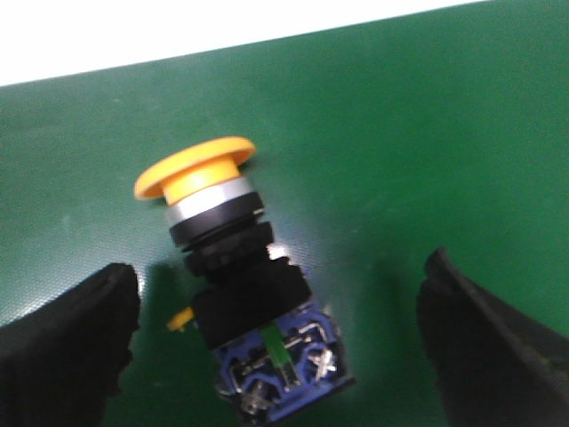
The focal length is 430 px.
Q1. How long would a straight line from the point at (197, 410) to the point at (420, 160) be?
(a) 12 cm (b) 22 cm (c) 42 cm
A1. a

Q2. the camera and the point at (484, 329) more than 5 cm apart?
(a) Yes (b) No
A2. a

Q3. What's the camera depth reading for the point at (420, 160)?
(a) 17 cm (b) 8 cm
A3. a

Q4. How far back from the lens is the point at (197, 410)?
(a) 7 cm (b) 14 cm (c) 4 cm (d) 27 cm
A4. b

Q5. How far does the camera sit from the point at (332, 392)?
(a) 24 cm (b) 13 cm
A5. b

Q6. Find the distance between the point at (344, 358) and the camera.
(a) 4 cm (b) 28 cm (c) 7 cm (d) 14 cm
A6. d

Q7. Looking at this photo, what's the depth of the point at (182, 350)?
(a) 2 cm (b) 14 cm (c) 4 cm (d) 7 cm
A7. b

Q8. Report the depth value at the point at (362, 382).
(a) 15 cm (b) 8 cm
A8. a

